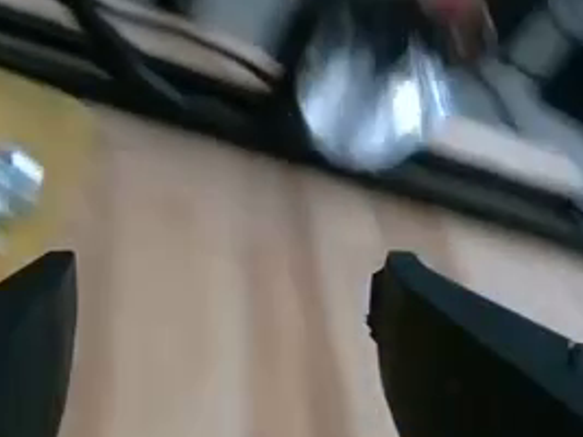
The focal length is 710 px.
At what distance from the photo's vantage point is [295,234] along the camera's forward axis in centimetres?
58.3

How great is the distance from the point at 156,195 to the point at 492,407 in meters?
0.47

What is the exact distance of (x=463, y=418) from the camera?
8.5 cm

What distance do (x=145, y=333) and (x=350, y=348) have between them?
15.6 centimetres

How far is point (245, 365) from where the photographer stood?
46.9 cm

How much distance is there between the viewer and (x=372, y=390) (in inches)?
20.16

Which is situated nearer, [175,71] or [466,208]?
[175,71]

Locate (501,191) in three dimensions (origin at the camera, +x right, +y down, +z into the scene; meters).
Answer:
(0.203, -0.029, 0.759)

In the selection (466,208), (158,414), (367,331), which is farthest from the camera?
(466,208)

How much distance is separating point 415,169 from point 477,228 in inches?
3.14

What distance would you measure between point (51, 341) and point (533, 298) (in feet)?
2.11

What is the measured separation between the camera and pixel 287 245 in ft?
1.86

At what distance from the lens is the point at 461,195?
0.71m

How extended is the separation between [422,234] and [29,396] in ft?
1.99

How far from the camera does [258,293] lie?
0.52 meters

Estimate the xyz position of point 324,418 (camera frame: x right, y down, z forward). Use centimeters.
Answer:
(1.8, 12.7, 47.4)

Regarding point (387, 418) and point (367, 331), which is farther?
point (367, 331)

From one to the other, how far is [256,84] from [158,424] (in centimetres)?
34.7

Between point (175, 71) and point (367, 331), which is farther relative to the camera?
point (175, 71)

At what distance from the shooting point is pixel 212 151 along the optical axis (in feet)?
1.98

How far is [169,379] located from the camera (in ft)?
1.42

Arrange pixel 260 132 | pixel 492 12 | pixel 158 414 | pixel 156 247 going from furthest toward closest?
pixel 260 132 > pixel 156 247 > pixel 158 414 > pixel 492 12

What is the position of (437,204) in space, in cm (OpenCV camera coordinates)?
(13.3, -1.5, 70.6)
